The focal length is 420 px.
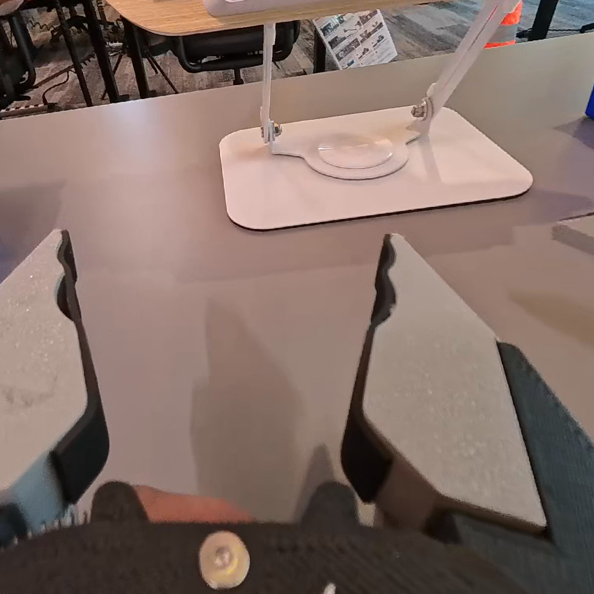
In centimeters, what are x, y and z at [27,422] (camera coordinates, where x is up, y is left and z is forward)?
(-2.0, 4.5, 6.5)

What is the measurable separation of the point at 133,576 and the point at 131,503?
1.1cm

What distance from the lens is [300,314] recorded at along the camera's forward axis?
0.813ft

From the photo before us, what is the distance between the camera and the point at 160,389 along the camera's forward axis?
0.696 feet

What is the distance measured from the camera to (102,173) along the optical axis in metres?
0.366

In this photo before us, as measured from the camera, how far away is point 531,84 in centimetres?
46.6

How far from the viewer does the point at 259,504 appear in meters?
0.178

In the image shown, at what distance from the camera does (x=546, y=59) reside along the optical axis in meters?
0.514

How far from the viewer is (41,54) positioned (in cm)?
324.1

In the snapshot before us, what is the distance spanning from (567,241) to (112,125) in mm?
435

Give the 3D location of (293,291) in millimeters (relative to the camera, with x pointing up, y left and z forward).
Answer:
(5, 6, 261)

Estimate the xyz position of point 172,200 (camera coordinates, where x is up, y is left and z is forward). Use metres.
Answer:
(0.082, 0.107, 0.332)

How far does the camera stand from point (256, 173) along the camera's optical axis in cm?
35.2

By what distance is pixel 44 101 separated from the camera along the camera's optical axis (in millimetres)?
2439
